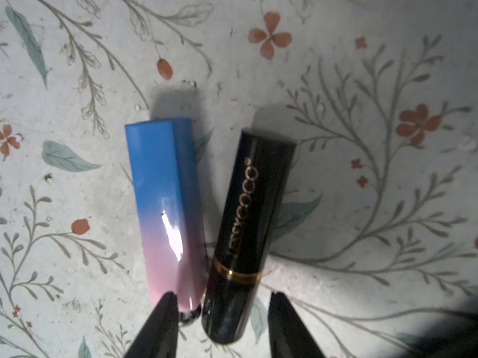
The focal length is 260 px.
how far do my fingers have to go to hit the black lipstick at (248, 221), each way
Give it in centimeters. right 0.7, up 3.1 and forward 0.7
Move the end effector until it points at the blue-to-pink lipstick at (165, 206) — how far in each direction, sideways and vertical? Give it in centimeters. left 2.2 and up 3.3
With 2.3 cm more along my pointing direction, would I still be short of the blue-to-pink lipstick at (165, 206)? no
